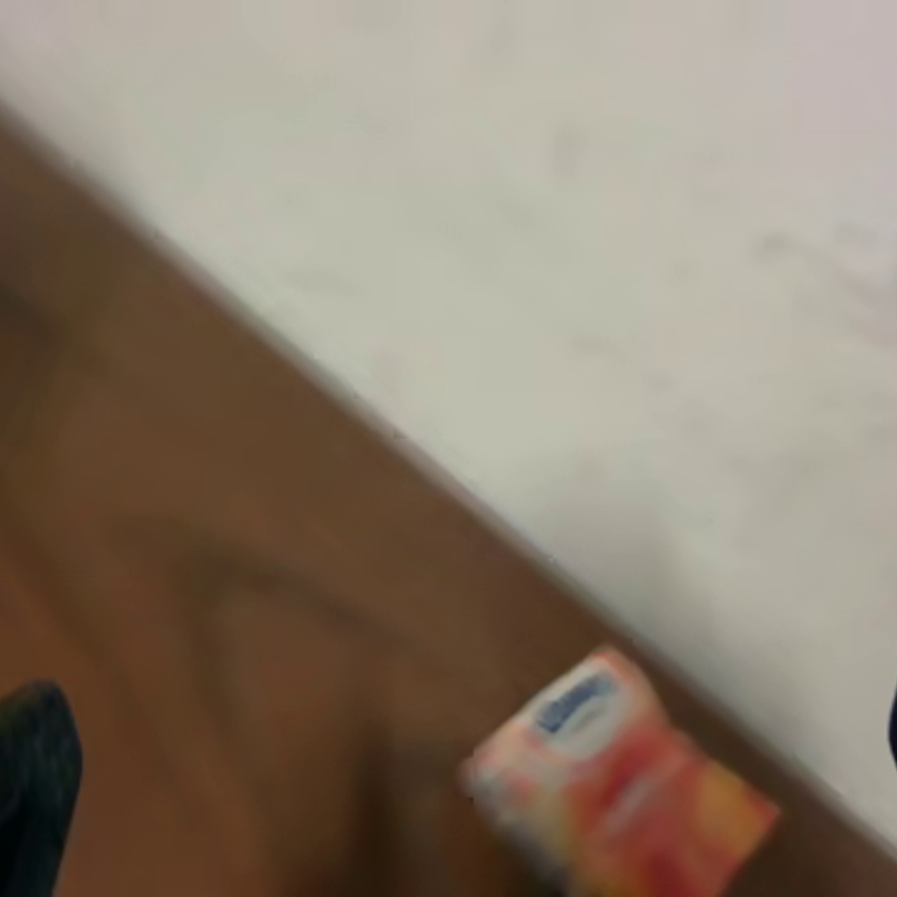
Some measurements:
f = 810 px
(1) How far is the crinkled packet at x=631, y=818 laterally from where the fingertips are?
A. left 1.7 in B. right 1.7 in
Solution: B
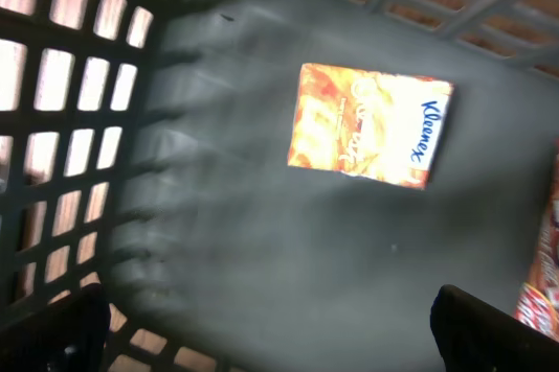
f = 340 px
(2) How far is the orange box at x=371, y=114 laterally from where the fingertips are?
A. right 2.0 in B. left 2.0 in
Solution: A
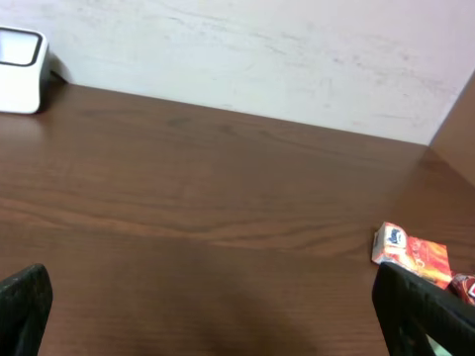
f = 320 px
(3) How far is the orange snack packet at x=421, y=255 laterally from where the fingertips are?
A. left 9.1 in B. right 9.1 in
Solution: B
